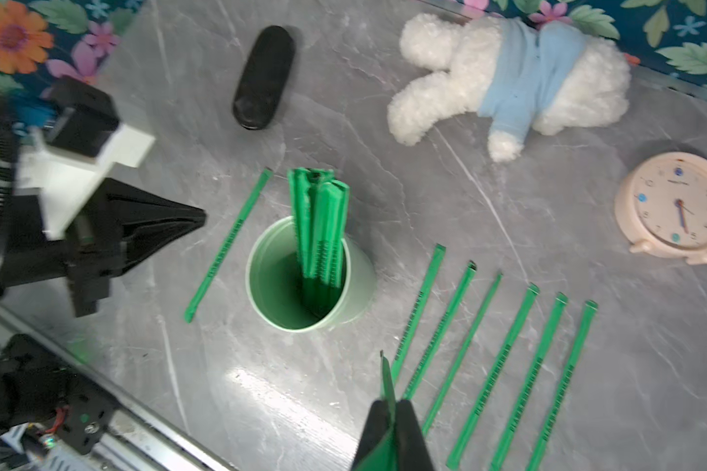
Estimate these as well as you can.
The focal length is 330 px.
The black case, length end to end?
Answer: approx. 16.8 centimeters
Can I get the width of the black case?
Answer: approx. 7.1 centimeters
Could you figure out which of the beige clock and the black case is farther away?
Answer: the black case
